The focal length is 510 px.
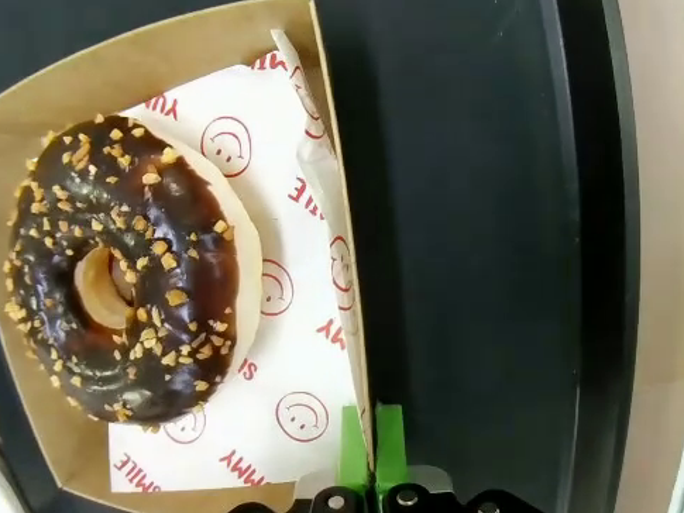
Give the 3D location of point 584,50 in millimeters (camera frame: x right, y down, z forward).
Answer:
(65, -56, 119)

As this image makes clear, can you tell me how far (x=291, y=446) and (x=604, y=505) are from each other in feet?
0.351

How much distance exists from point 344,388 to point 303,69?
8.9 cm

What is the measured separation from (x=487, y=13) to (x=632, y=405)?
124 mm

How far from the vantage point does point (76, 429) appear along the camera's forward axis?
0.164 m

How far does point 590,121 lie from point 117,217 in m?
0.125

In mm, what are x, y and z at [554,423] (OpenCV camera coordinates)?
(68, 52, 147)

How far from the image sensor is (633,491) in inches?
5.65

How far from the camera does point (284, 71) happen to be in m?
0.128

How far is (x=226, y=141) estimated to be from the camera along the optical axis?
0.443ft

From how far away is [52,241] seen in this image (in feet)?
0.414

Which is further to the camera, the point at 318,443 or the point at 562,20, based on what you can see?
the point at 318,443

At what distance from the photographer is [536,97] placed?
0.129m

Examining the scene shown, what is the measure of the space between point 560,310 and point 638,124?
0.191 ft

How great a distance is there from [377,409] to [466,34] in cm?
10.5

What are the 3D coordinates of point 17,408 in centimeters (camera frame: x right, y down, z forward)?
(-15.7, 7.1, 20.5)

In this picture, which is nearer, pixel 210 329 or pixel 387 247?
pixel 210 329

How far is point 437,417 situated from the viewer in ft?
0.512

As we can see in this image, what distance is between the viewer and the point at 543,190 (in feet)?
0.441

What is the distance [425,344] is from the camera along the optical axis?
15.2 cm
